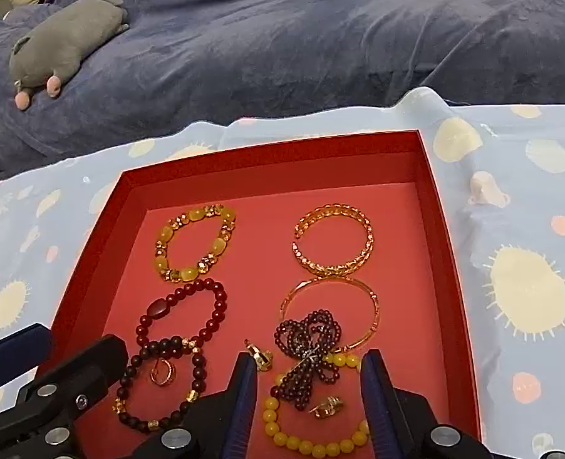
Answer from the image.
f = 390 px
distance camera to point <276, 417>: 0.192 m
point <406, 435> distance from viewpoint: 0.074 m
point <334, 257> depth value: 0.259 m
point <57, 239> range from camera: 0.351 m
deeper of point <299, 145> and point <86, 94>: Point <86, 94>
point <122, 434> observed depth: 0.203 m
